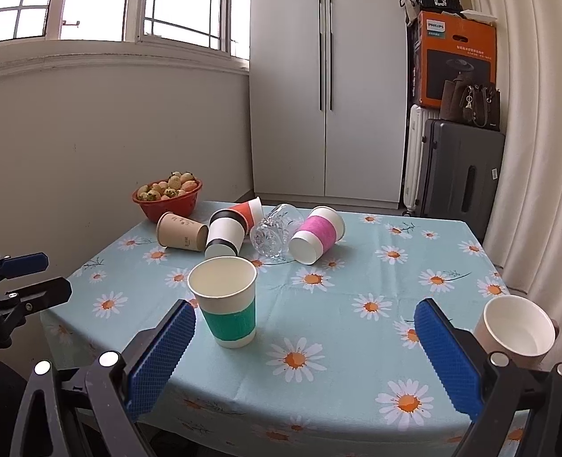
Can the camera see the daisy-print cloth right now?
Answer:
Yes.
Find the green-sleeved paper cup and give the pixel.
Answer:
[226, 301]
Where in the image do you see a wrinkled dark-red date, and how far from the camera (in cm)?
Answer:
Wrinkled dark-red date not found.
